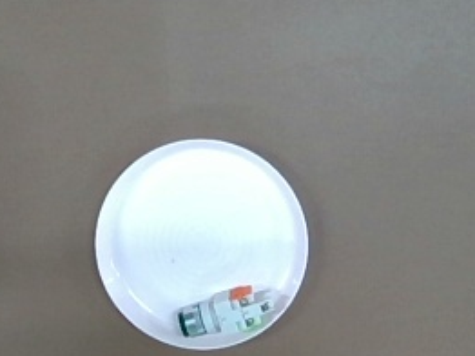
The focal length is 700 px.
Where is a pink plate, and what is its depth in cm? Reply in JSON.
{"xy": [184, 220], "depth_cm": 61.8}
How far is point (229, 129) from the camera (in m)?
0.614
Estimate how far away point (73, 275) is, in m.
0.635
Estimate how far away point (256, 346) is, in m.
0.639
